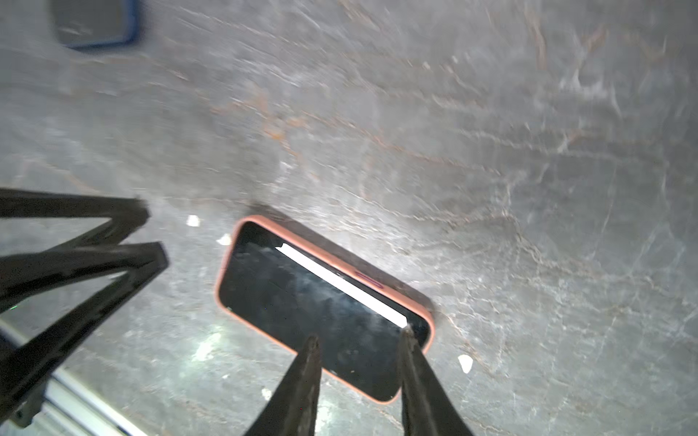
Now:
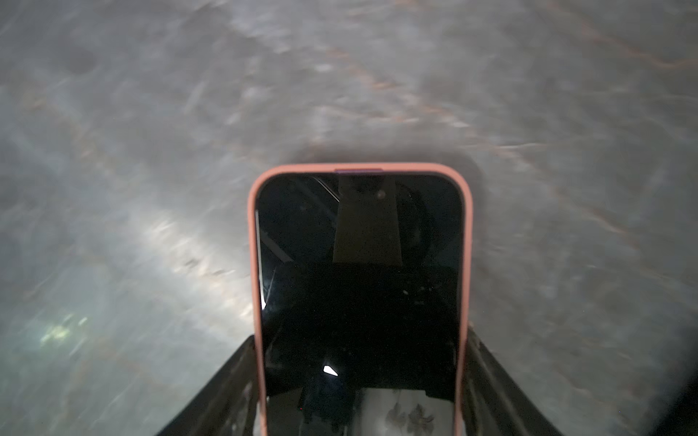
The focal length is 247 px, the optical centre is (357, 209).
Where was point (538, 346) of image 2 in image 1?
out of view
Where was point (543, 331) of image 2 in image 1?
out of view
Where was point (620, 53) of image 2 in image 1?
out of view
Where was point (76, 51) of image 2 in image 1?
out of view
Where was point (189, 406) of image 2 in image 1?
on the gripper
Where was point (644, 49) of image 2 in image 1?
out of view
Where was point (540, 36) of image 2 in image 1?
out of view
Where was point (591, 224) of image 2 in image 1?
out of view
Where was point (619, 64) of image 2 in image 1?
out of view
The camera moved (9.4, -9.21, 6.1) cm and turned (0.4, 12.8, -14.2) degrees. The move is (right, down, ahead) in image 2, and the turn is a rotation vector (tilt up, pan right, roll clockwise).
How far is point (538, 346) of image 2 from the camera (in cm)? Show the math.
Same point in image 1: out of view, so can't triangulate
Estimated depth ~ 9.6 cm
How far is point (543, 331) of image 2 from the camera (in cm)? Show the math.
Same point in image 1: out of view, so can't triangulate
Estimated depth ~ 9.5 cm
